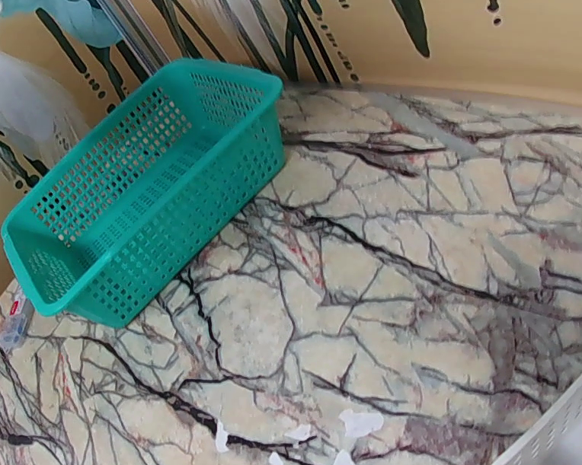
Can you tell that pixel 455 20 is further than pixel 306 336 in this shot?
Yes

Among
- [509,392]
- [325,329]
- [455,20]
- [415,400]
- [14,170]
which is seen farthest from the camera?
[14,170]

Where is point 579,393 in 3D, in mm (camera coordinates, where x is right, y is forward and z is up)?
(172, 252, -94)

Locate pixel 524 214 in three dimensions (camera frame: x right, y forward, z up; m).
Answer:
(0.212, 0.428, 0.016)

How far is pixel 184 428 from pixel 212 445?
0.117ft

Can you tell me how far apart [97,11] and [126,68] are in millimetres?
122

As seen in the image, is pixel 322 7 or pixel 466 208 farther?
pixel 322 7

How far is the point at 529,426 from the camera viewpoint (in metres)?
0.315

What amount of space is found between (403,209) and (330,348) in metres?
0.156

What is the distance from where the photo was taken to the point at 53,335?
1.910 feet

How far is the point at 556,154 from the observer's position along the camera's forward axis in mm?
451

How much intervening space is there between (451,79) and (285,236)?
11.01 inches

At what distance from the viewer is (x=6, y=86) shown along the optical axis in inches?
27.41

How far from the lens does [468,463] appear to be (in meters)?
0.318

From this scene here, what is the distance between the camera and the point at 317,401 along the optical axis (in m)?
0.401

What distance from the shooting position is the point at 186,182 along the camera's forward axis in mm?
486

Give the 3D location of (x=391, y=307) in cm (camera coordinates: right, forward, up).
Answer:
(8.6, 42.9, -6.3)

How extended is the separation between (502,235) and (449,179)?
0.092 m

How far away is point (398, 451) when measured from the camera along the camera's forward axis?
34.7 cm

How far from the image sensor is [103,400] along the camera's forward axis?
486 mm

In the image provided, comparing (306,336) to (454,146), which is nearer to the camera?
(306,336)

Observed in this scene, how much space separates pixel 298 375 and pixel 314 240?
0.476 feet

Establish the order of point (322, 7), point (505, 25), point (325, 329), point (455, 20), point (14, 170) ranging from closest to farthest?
1. point (325, 329)
2. point (505, 25)
3. point (455, 20)
4. point (322, 7)
5. point (14, 170)
